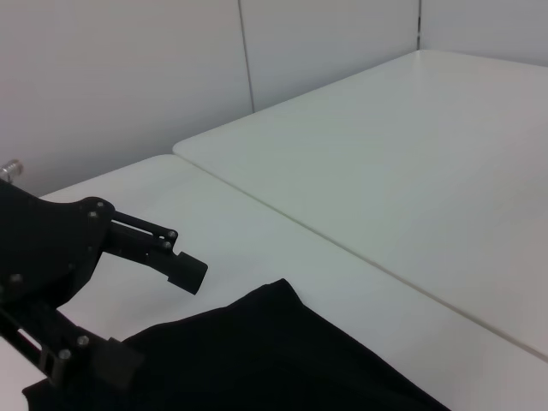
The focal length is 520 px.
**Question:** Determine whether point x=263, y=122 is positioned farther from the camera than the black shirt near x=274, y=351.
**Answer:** yes

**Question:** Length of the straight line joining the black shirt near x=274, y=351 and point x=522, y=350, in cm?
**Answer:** 17.7 centimeters

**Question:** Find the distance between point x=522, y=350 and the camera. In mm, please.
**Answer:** 370 millimeters

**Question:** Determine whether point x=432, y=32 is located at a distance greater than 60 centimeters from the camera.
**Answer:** yes

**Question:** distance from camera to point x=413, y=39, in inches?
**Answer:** 40.2 inches

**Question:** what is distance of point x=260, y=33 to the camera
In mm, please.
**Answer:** 832 millimeters

